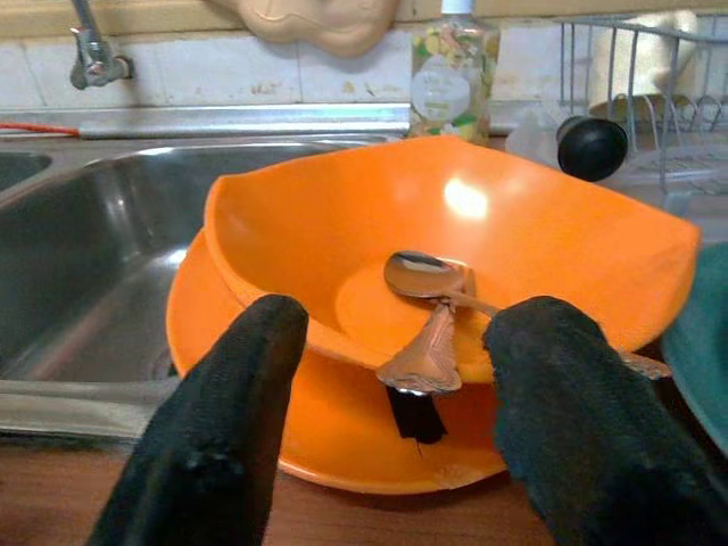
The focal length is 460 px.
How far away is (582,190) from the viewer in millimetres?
229

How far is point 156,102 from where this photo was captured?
23.44 inches

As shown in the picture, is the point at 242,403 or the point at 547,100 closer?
the point at 242,403

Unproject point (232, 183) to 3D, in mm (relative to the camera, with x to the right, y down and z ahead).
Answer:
(-62, -41, 217)

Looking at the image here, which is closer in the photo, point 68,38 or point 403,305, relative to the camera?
point 403,305

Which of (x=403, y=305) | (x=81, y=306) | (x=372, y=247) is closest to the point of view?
(x=403, y=305)

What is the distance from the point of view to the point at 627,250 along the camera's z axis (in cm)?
18.8

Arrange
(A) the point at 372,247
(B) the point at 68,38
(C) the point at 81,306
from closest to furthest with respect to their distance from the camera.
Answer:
1. (A) the point at 372,247
2. (C) the point at 81,306
3. (B) the point at 68,38

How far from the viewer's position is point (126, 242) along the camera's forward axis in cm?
53.7

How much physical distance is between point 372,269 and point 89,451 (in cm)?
15.2

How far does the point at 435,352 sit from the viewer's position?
125mm

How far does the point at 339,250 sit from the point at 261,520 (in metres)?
0.186

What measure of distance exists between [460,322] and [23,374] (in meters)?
0.411

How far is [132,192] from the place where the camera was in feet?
1.726

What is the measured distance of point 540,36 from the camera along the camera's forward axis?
0.495 meters

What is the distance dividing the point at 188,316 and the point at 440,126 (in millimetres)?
311

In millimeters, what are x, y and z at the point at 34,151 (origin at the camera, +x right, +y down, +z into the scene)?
(-394, -141, 546)

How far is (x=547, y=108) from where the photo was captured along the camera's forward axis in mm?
500

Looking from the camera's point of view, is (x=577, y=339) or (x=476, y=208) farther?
(x=476, y=208)

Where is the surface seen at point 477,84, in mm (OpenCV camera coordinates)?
(100, -164, 406)

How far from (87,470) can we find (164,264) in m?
0.423

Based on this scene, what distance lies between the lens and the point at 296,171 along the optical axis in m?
0.245

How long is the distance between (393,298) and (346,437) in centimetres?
8.7
